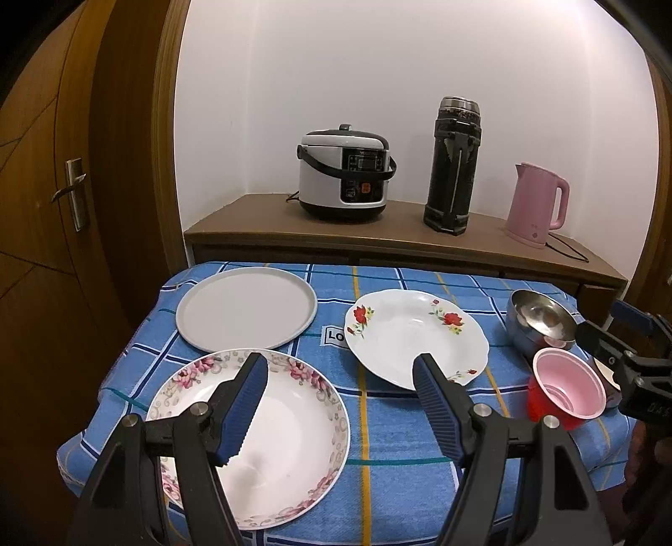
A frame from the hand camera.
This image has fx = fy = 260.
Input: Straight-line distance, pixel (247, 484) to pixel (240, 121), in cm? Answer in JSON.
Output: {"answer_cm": 85.0}
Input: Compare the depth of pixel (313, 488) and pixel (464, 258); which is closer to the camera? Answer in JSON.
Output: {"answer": "pixel (313, 488)"}
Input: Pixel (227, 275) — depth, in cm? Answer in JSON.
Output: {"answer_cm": 41.3}
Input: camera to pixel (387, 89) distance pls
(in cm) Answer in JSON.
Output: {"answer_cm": 61.6}
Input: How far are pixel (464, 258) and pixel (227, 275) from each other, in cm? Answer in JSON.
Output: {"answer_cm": 45.8}
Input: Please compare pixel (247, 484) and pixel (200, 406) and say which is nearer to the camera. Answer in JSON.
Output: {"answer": "pixel (200, 406)"}
